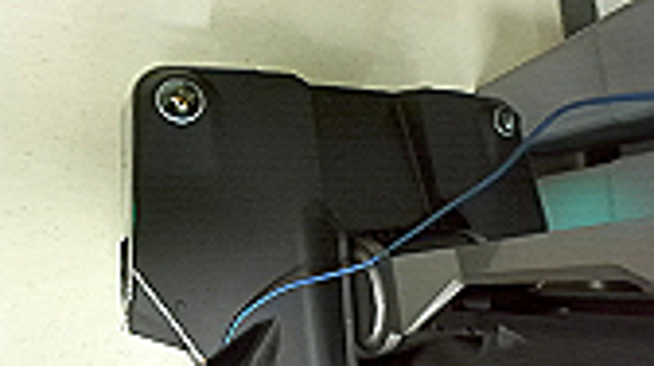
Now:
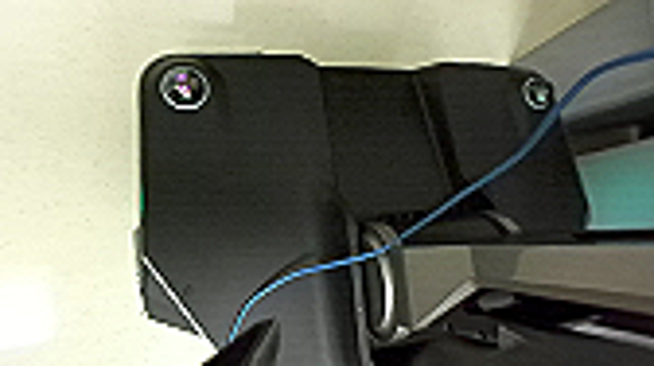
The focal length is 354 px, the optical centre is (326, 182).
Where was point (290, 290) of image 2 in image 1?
[282, 301]
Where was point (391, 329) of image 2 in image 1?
[379, 339]
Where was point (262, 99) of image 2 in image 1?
[257, 115]
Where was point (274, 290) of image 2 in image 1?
[267, 301]
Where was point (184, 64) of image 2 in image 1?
[180, 76]
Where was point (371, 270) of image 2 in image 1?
[360, 282]
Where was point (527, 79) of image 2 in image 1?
[497, 108]
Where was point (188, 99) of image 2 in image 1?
[184, 111]
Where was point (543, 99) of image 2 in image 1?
[509, 126]
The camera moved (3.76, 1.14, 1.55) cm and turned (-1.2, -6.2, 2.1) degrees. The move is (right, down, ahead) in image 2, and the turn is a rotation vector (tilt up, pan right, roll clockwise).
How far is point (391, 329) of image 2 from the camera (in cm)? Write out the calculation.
In image 1: (379, 339)
Lens distortion: small
With the camera's turn undone = (379, 339) rotated by (1.2, 6.2, -2.1) degrees = (424, 331)
Disparity in x = 424 − 391 = 33 px
Pixels from centre = 424 − 326 = 98 px
Depth = (focal length × move right − pixels from centre × move ahead) ÷ disparity = (354 × 3.76 − 98 × 1.55) ÷ 33 = (1331.04 − 151.9) ÷ 33 = 1179.14 ÷ 33 = 35.7 cm
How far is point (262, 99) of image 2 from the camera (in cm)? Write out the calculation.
In image 1: (257, 115)
Lens distortion: small
With the camera's turn undone = (257, 115) rotated by (1.2, 6.2, -2.1) degrees = (293, 110)
Disparity in x = 293 − 262 = 31 px
Pixels from centre = 293 − 326 = -33 px
Depth = (focal length × move right − pixels from centre × move ahead) ÷ disparity = (354 × 3.76 − (-33) × 1.55) ÷ 31 = (1331.04 − (-51.15)) ÷ 31 = 1382.19 ÷ 31 = 44.6 cm
